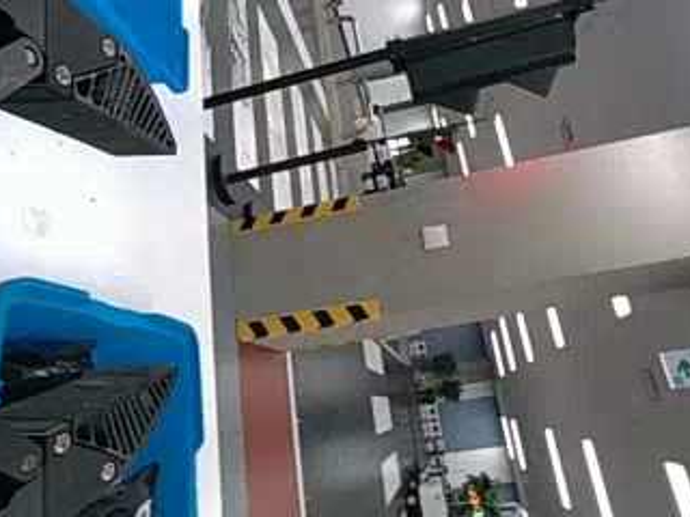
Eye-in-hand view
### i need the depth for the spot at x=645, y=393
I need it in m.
3.93 m

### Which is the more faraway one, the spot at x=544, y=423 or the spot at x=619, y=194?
the spot at x=544, y=423

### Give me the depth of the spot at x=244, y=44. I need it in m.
4.01 m

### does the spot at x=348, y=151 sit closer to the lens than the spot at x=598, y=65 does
yes

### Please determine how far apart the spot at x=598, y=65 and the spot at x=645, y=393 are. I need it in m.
2.71 m

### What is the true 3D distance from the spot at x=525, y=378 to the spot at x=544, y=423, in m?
0.84 m

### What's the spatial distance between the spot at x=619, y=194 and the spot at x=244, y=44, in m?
3.18 m

